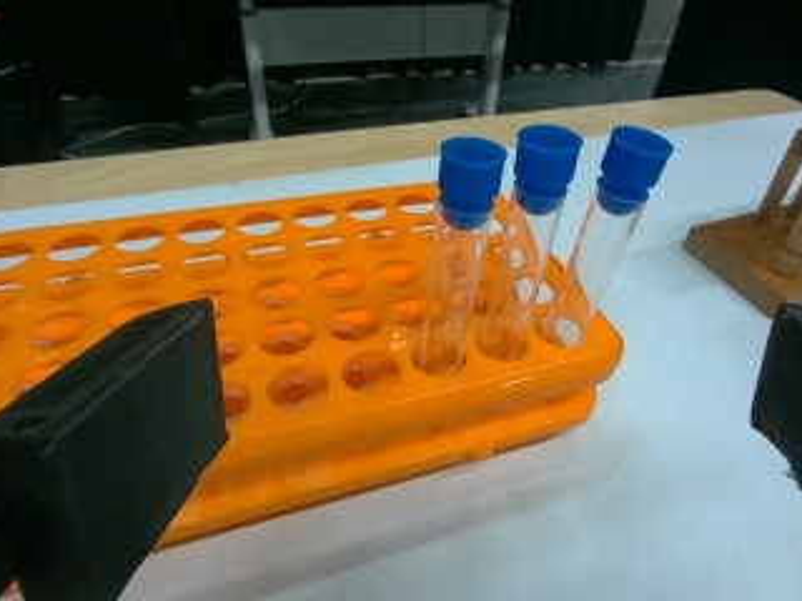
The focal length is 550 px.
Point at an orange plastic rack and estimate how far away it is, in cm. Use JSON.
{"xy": [304, 266], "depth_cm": 20.6}
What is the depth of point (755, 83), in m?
1.221
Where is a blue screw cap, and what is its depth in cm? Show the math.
Location: (469, 156)
Edge pixels: (472, 138), (472, 229)
Size in pixels = 229 − 138 = 91 px
Actual size ≈ 2.2 cm
Distance = focal length × actual size / size in pixels = 550 × 2.2 / 91 = 13.3 cm
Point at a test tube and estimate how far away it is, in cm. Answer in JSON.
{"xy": [637, 151], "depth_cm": 13.6}
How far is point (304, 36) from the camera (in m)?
1.562
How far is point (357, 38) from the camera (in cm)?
162.8
